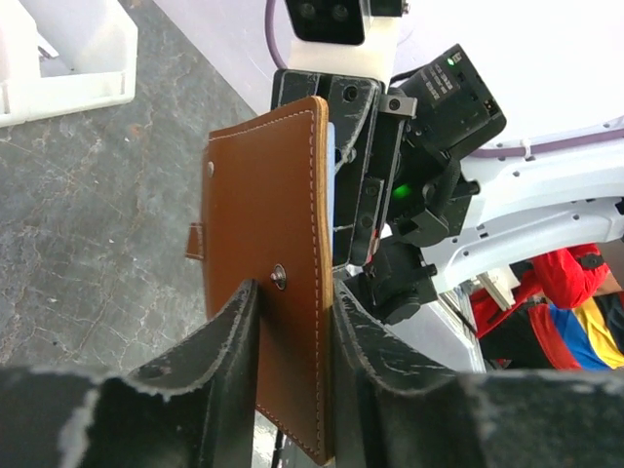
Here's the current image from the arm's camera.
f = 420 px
**how far away is the spot at <574, 125> from the camera in this shot
I need it in centimetres. A rough figure will do.**
Looks like 68 cm.

**The spot at <112, 296> and the spot at <225, 150>: which one is nearer to the camera?**
The nearer one is the spot at <225, 150>.

**How far into the scene is the spot at <605, 141>, counting from the camera? I need it in centimetres. A rough figure will do.**
Around 36 cm.

**Determine whether the spot at <46, 285> is positioned at a distance of less than 60 cm from the camera. Reply YES or NO.**
YES

